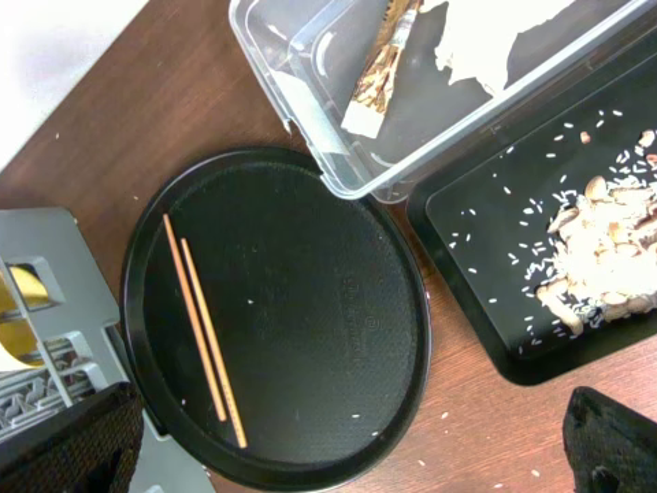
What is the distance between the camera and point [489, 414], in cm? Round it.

40

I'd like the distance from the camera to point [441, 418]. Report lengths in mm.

414

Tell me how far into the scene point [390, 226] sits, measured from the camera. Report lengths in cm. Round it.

40

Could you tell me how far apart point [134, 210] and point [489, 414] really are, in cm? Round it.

45

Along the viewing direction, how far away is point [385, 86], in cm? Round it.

38

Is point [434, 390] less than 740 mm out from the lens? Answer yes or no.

Yes

